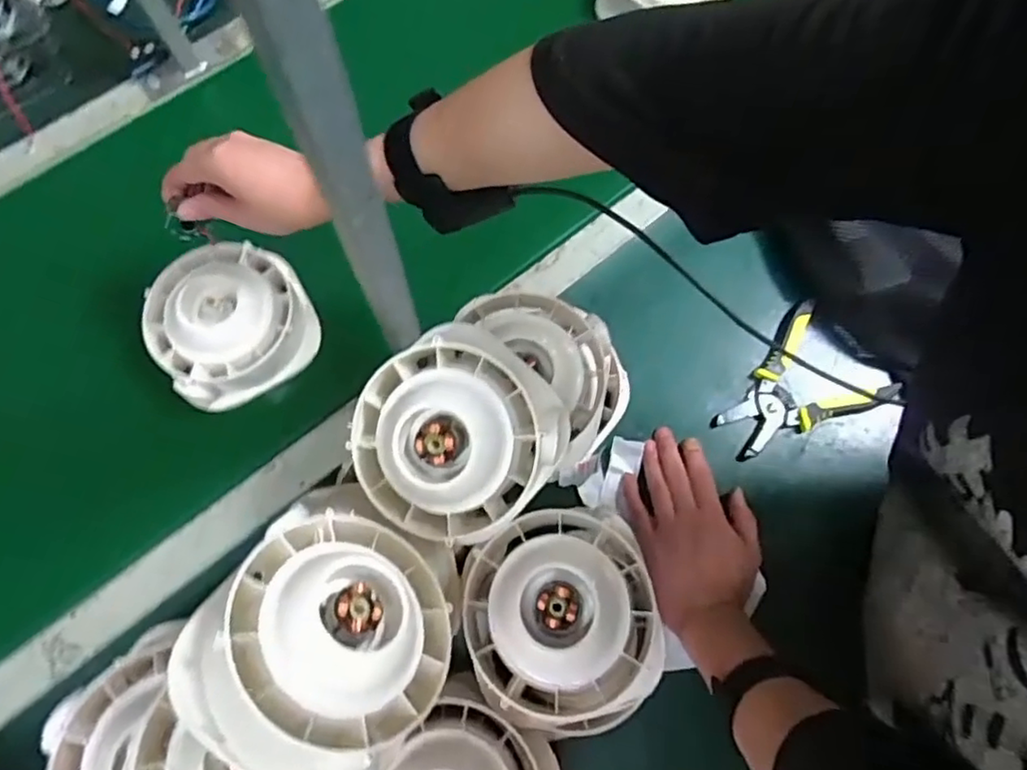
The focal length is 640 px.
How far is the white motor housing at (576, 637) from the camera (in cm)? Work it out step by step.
Edge pixels: (563, 508), (563, 739)
Actual size ≈ 16.1 cm
Size in pixels = 739 - 508 = 231 px
Depth = focal length · actual size / size in pixels = 640 · 16.1 / 231 = 44.6 cm
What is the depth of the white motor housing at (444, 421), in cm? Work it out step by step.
Edge pixels: (378, 511), (526, 364)
Actual size ≈ 14.6 cm
Size in pixels = √((526 - 378)² + (511 - 364)²) = 209 px
Depth = focal length · actual size / size in pixels = 640 · 14.6 / 209 = 44.7 cm
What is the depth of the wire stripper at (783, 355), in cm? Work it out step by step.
Edge pixels: (812, 310), (710, 428)
Actual size ≈ 14.6 cm
Size in pixels = √((812 - 710)² + (428 - 310)²) = 156 px
Depth = focal length · actual size / size in pixels = 640 · 14.6 / 156 = 59.9 cm
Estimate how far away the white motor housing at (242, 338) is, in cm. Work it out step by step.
Edge pixels: (150, 360), (298, 278)
Actual size ≈ 15.5 cm
Size in pixels = √((298 - 150)² + (360 - 278)²) = 169 px
Depth = focal length · actual size / size in pixels = 640 · 15.5 / 169 = 58.7 cm
